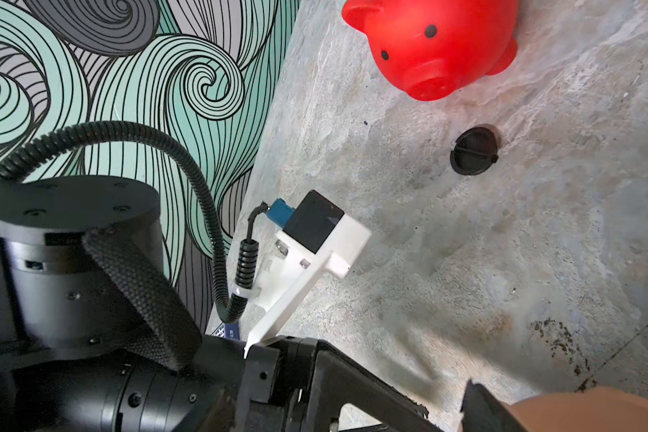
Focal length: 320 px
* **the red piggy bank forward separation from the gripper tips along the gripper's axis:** 16.7 cm
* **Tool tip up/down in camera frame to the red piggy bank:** up
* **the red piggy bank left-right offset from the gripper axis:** right by 5.6 cm
